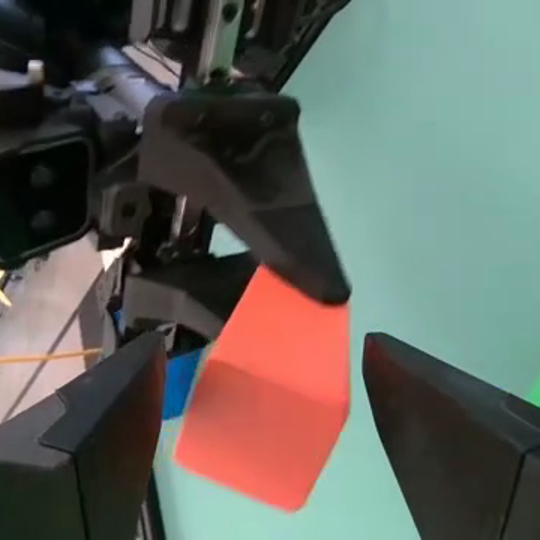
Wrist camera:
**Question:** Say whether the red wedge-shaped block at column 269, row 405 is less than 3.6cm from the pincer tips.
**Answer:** Yes

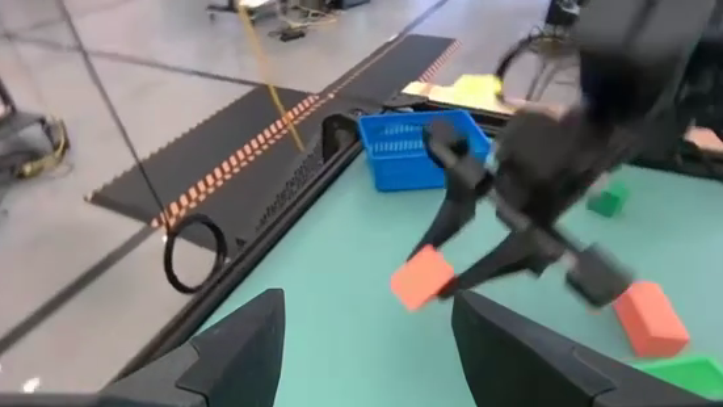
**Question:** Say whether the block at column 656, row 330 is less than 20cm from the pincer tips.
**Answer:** No

